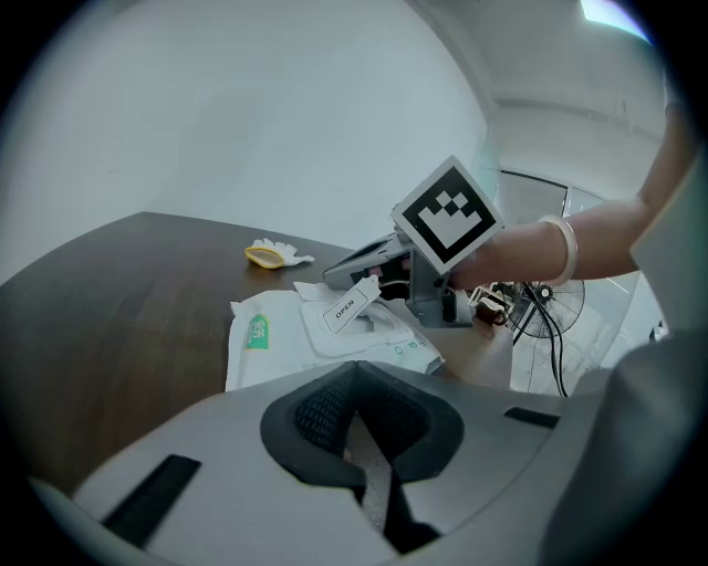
The distance from the camera to the spot at pixel (352, 136) is 632 millimetres.
The distance between the lens and the spot at pixel (243, 167) is 469 millimetres.
The distance from the spot at pixel (303, 240) to the spot at pixel (352, 136) is 545 millimetres.
